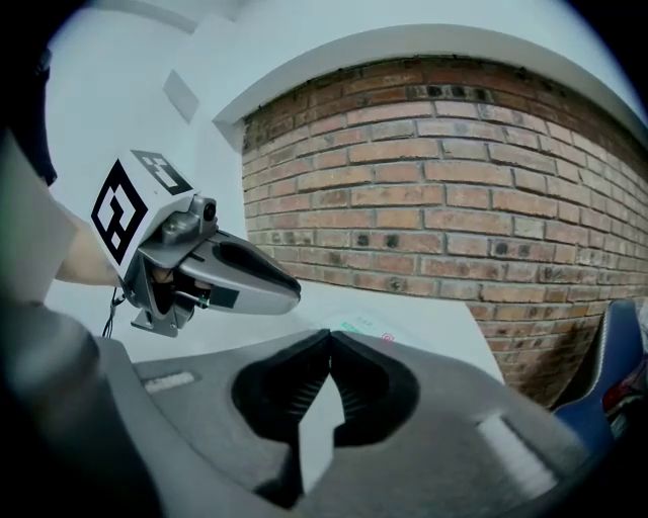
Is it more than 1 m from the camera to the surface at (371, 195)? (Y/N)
N
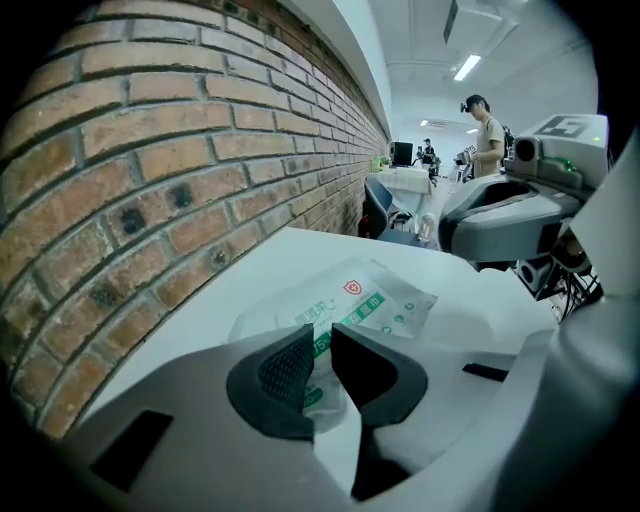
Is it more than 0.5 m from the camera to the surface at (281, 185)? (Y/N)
N
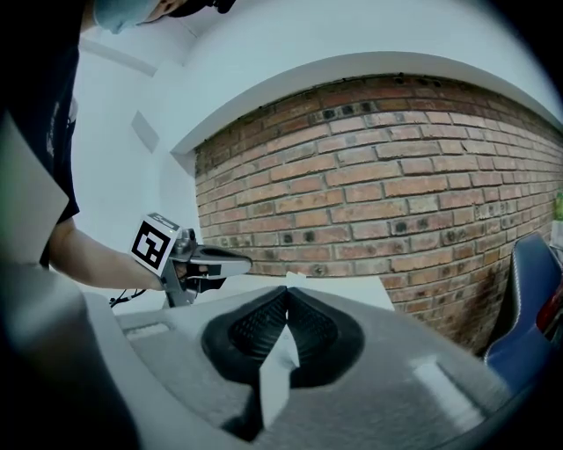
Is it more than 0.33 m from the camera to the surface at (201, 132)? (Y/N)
Y
